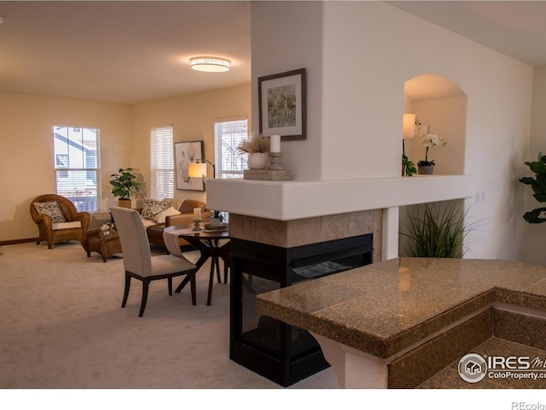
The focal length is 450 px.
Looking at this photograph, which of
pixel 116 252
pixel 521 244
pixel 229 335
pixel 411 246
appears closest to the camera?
pixel 229 335

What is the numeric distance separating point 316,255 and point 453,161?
2102 millimetres

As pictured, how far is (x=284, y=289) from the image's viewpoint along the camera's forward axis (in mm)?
1383

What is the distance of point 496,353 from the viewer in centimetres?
128

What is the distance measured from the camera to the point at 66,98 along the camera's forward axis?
325 inches

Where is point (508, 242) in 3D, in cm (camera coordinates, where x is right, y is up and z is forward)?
(267, -43, 503)

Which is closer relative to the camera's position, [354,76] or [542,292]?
[542,292]

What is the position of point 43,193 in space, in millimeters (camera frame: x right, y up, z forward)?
(-4164, 206, 8146)

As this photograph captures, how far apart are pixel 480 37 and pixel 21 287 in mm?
5378

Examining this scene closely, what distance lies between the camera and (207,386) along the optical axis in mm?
2849

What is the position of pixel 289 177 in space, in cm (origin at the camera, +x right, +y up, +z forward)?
(11, 18, 289)

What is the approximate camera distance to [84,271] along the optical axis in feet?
19.1

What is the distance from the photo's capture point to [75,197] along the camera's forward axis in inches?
336

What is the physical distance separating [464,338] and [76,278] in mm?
5175

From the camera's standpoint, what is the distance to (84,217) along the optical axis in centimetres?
776

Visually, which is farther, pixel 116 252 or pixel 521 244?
pixel 116 252

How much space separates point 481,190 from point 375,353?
3.95 meters

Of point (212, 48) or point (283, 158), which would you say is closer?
point (283, 158)

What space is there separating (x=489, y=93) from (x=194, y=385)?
3756 mm

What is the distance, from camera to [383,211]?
10.6ft

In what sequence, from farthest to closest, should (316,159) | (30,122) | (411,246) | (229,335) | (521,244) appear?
(30,122)
(521,244)
(411,246)
(229,335)
(316,159)

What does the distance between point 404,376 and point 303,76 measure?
2.14 meters

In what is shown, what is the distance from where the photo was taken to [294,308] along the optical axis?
3.82 ft
